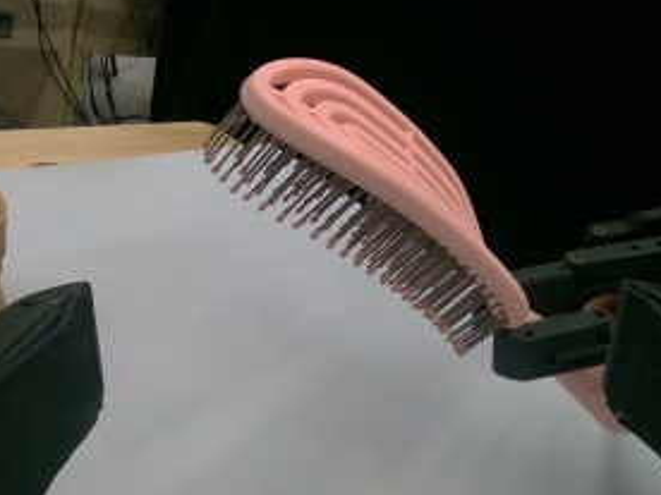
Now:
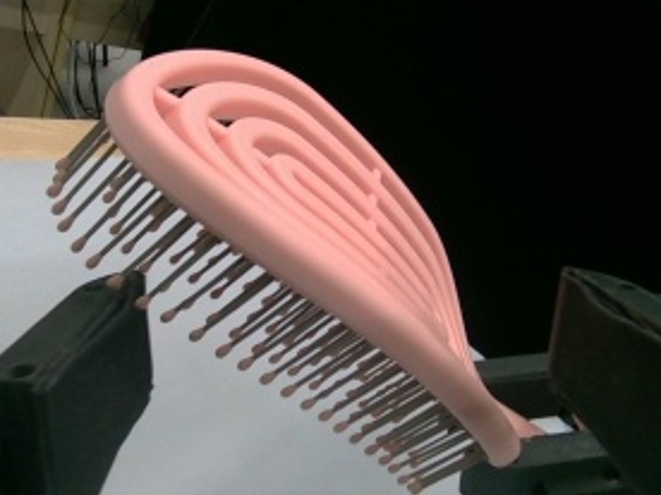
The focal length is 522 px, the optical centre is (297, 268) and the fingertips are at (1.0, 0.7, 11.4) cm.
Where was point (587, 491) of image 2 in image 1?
[587, 353]
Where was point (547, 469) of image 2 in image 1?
[557, 339]
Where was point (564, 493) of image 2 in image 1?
[570, 355]
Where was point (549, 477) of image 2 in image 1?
[559, 346]
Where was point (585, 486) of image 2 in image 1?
[586, 350]
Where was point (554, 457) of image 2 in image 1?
[563, 328]
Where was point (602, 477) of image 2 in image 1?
[598, 342]
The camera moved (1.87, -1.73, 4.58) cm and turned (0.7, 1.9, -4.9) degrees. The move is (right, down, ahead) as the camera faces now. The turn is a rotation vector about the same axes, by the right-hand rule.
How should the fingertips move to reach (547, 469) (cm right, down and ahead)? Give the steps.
Same point in image 1: (557, 339)
Lens distortion: small
Without the rotation = (557, 339) rotated by (-0.7, -1.9, 4.9) degrees = (529, 365)
Disparity in y = 365 - 469 = -104 px
Pixels from centre = 365 - 268 = 97 px
Depth = (focal length * move down - pixels from centre * move ahead) / disparity = (522 * (-1.73) - 97 * 4.58) / (-104) = (-903.06 - 444.26) / (-104) = -1347.32 / (-104) = 13.0 cm
Right of the camera = (x - centre x) * depth / focal length = (547 - 297) * 13.0 / 522 = 6.2 cm
Down from the camera = (y - centre y) * depth / focal length = (469 - 268) * 13.0 / 522 = 5.0 cm
From the fingertips = (right, down, depth) - fingertips = (6.2, 5.0, 13.0) - (1.0, 0.7, 11.4) = (5.2, 4.3, 1.6) cm
Would closing now pinch that exact spot? no
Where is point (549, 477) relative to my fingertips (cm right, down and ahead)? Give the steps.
Same point in image 1: (559, 346)
Lens distortion: small
Without the rotation = (559, 346) rotated by (-0.7, -1.9, 4.9) degrees = (530, 372)
Disparity in y = 372 - 477 = -105 px
Pixels from centre = 372 - 268 = 104 px
Depth = (focal length * move down - pixels from centre * move ahead) / disparity = (522 * (-1.73) - 104 * 4.58) / (-105) = (-903.06 - 476.32) / (-105) = -1379.38 / (-105) = 13.1 cm
Right of the camera = (x - centre x) * depth / focal length = (549 - 297) * 13.1 / 522 = 6.3 cm
Down from the camera = (y - centre y) * depth / focal length = (477 - 268) * 13.1 / 522 = 5.2 cm
From the fingertips = (right, down, depth) - fingertips = (6.3, 5.2, 13.1) - (1.0, 0.7, 11.4) = (5.3, 4.5, 1.7) cm
Would closing now pinch that exact spot? no
